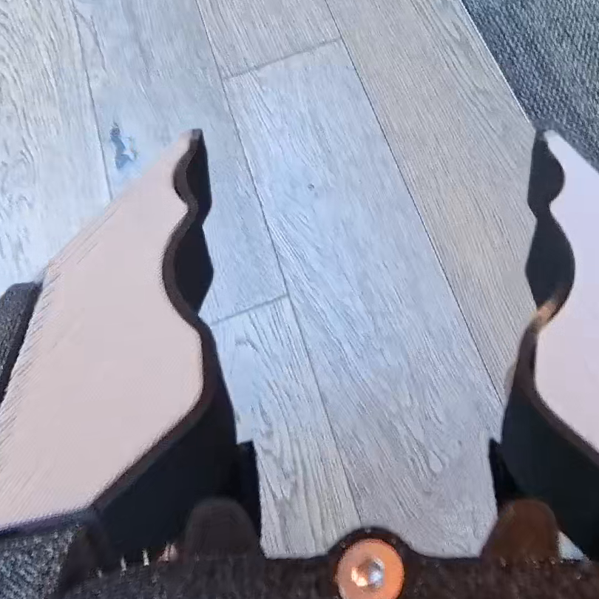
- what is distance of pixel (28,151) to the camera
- Approximately 78.0 cm
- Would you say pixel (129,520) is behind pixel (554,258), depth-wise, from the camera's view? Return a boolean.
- False
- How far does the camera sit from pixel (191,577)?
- Approximately 5.8 cm
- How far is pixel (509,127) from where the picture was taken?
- Approximately 65.8 cm
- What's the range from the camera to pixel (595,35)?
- Approximately 66.6 cm
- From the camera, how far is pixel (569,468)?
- Approximately 6.9 cm
